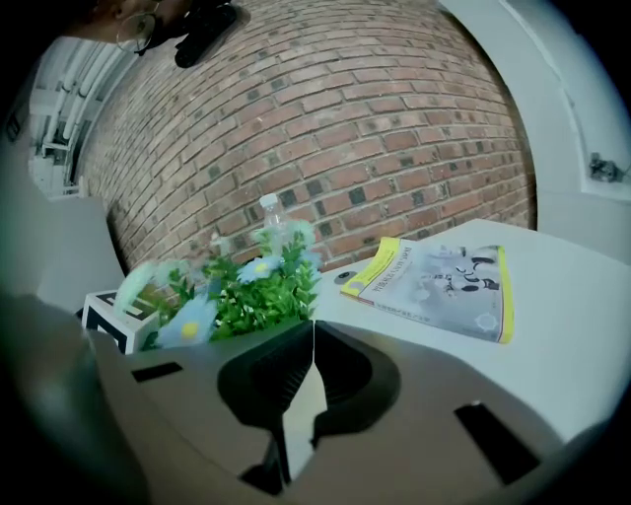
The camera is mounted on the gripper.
Depth to the spot at 280,236, please. Report lengths in m. A rough figure will do. Leave out the unit.
Answer: 0.24
Depth to the spot at 319,209, please. Report lengths in m. A rough figure will do. Leave out the unit.
Answer: 0.36
Depth to the spot at 246,238, please. Report lengths in m. A rough figure will do. Leave out the unit.
Answer: 0.39
Depth to the spot at 364,122, please. Report lengths in m. A rough figure will do. Leave out the unit.
Answer: 0.30
Depth to the spot at 313,114, please. Report lengths in m. A rough figure will do. Leave out the unit.
Answer: 0.30
